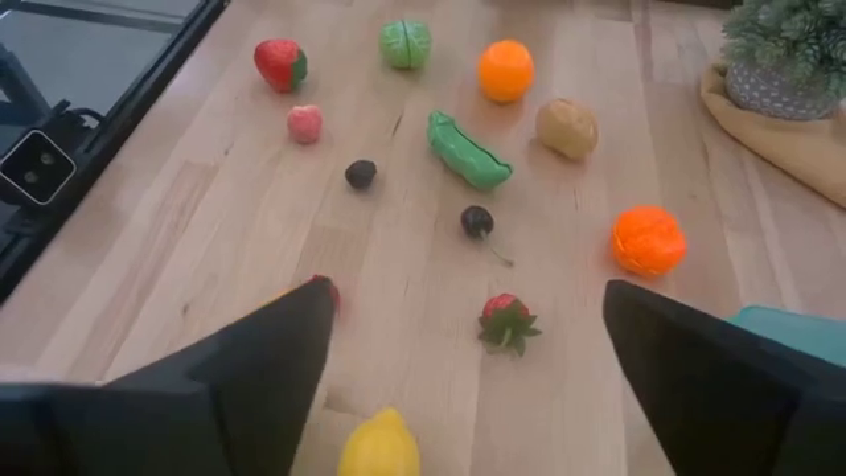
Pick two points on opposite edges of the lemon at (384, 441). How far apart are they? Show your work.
Real size: about 3.7 cm
Opposite edges: (346, 441), (417, 441)
Size in pixels = 417 - 346 = 71 px
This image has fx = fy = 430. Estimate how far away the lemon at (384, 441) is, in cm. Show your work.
Depth = focal length * real size / size in pixels = 430 * 3.7 / 71 = 22.4 cm
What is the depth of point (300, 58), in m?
0.40
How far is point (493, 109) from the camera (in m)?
0.42
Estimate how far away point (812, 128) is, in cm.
38.5
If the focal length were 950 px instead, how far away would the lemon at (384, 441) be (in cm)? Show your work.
Depth = focal length * real size / size in pixels = 950 * 3.7 / 71 = 49.5 cm
